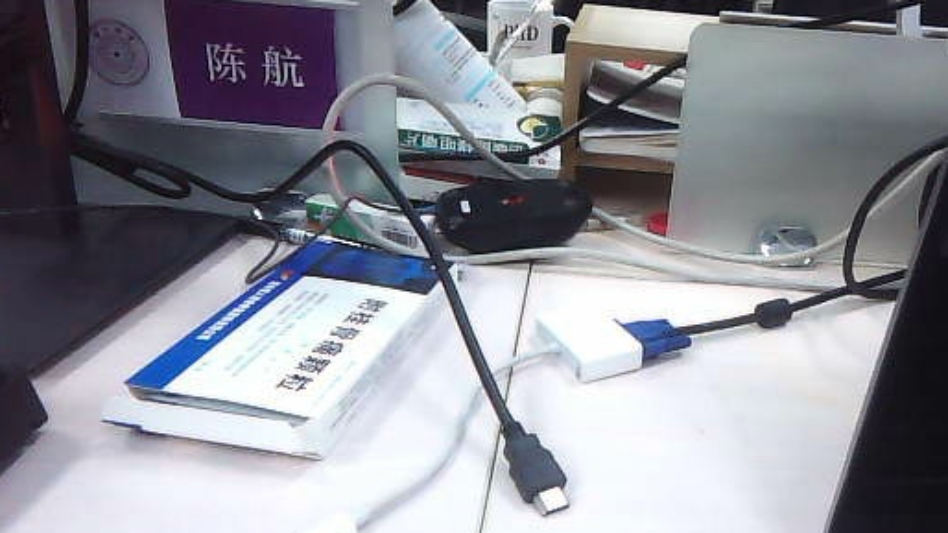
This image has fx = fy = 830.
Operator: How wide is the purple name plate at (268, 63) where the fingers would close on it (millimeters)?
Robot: about 77 mm
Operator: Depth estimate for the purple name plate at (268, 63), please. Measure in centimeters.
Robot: about 55.1 cm
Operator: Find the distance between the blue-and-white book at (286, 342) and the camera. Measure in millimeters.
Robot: about 400 mm
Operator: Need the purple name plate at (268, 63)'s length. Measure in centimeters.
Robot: about 10.9 cm
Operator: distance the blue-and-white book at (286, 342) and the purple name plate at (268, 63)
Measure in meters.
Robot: about 0.243 m
